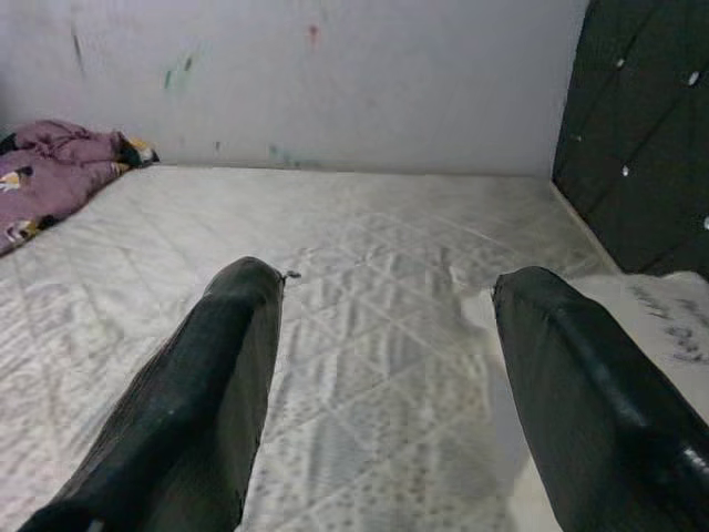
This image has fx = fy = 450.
As for the spot at (95, 259) and the spot at (417, 326), the farther away is the spot at (95, 259).
Taking depth into account, the spot at (228, 379) and the spot at (562, 106) are 1343 millimetres apart.
Between the spot at (417, 326) and the spot at (95, 259), the distance is 673 millimetres.
The spot at (687, 418) is at a depth of 58 millimetres.
From the camera's viewpoint, the closer of the spot at (610, 73) and the spot at (562, 106) is the spot at (610, 73).
The camera sees the spot at (228, 379) at a depth of 62 millimetres.
Measured from the camera, the spot at (634, 185) is 817 millimetres away.
The real-world distance between the spot at (687, 418) and the spot at (634, 185) is approximately 907 millimetres.
